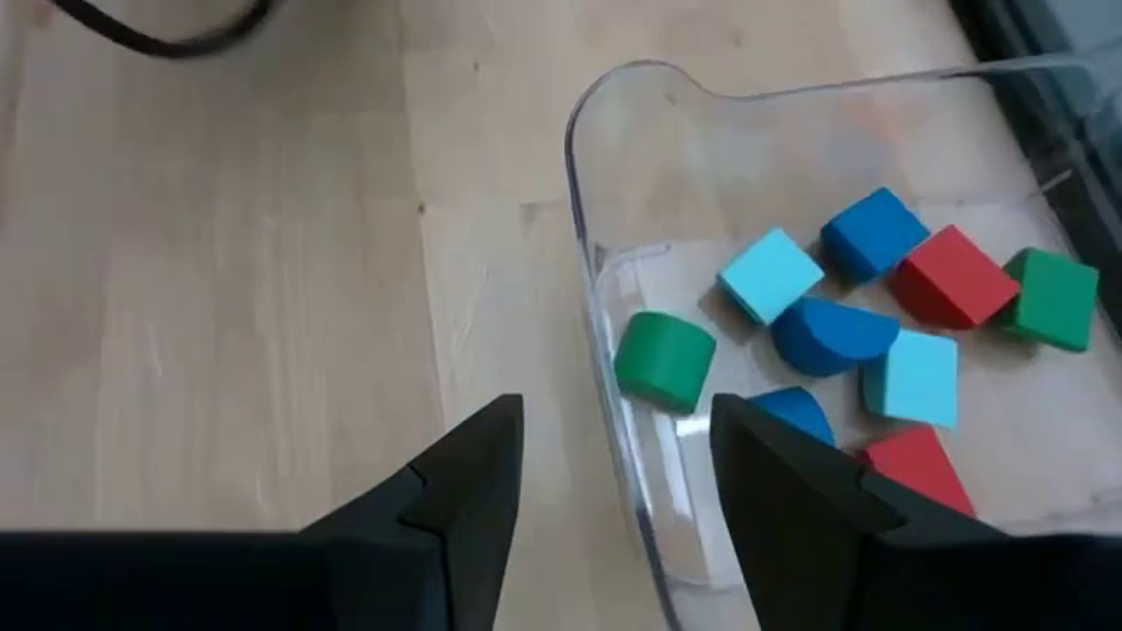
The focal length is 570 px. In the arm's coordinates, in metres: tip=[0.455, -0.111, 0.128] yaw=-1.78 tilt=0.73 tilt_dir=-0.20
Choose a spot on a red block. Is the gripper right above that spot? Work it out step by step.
Red block: pixel (952, 288)
Where the gripper would land: (593, 484)
Offset right in the image ~ 0.149 m
Offset up in the image ~ 0.075 m
Image right, in the arm's axes = (cos(yaw), sin(yaw)) = (cos(-1.78), sin(-1.78)) = (-0.208, -0.978)
Image up, in the arm's axes = (-sin(yaw), cos(yaw)) = (0.978, -0.208)
Move = offset right * image right + offset up * image up = 0.149 * (-0.208, -0.978) + 0.075 * (0.978, -0.208) = (0.042, -0.161) m
New position = tip + move = (0.455, -0.111) + (0.042, -0.161) = (0.497, -0.272) m
Length of the move = sqrt(0.042**2 + (-0.161)**2) = 0.166 m
Lined up (within 0.02 m)? 0.166 >= 0.02, so no
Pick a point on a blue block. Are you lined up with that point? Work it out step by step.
Blue block: pixel (774, 272)
Where the gripper would land: (593, 484)
Offset right in the image ~ 0.075 m
Offset up in the image ~ 0.083 m
Image right, in the arm's axes = (cos(yaw), sin(yaw)) = (cos(-1.78), sin(-1.78)) = (-0.208, -0.978)
Image up, in the arm's axes = (-sin(yaw), cos(yaw)) = (0.978, -0.208)
Move = offset right * image right + offset up * image up = 0.075 * (-0.208, -0.978) + 0.083 * (0.978, -0.208) = (0.066, -0.091) m
New position = tip + move = (0.455, -0.111) + (0.066, -0.091) = (0.521, -0.202) m
Length of the move = sqrt(0.066**2 + (-0.091)**2) = 0.112 m
Lined up (within 0.02 m)? 0.112 >= 0.02, so no
